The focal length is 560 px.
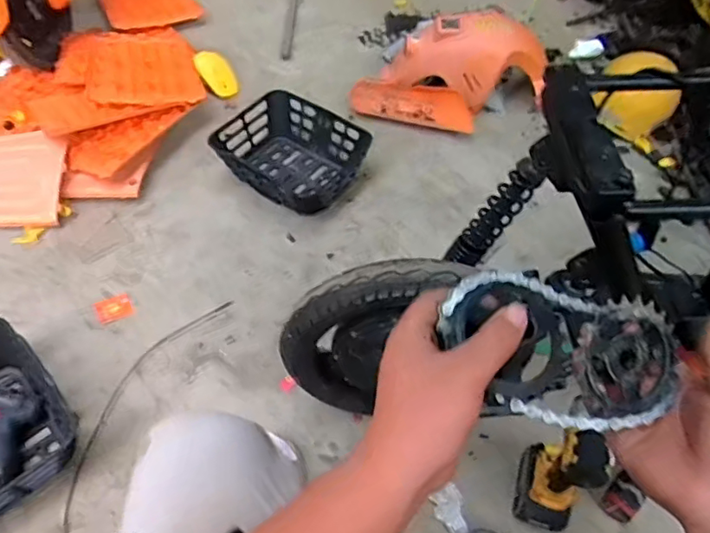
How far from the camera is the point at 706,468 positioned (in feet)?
1.19

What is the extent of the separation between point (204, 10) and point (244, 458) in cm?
150.3

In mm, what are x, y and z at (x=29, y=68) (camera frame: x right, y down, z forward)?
(-826, -501, 1439)

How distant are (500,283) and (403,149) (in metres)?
1.06

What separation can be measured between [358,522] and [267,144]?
1120 millimetres

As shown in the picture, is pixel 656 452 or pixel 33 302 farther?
pixel 33 302

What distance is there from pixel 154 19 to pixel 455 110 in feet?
2.87

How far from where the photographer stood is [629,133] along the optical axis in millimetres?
1175

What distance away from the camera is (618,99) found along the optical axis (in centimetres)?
117.7

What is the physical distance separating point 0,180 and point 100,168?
8.75 inches

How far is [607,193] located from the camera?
0.48 m

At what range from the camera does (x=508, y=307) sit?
35.0 centimetres

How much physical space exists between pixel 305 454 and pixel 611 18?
3.939 feet

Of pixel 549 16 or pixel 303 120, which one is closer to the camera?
pixel 303 120

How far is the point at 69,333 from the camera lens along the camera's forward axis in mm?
1064

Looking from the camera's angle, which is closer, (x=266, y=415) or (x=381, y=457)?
(x=381, y=457)

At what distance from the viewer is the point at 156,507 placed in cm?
40.2

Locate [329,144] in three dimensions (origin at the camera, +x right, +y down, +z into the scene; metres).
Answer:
(-0.058, -0.275, 1.282)

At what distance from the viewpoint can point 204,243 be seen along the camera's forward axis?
1.21 meters

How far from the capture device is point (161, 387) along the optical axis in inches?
39.49

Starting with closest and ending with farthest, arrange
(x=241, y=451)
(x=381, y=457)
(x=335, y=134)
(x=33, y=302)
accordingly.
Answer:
(x=381, y=457)
(x=241, y=451)
(x=33, y=302)
(x=335, y=134)

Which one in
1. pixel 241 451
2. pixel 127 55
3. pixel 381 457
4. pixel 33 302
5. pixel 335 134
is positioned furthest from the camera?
pixel 127 55

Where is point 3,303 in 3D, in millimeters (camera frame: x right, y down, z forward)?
(-690, 75, 1086)
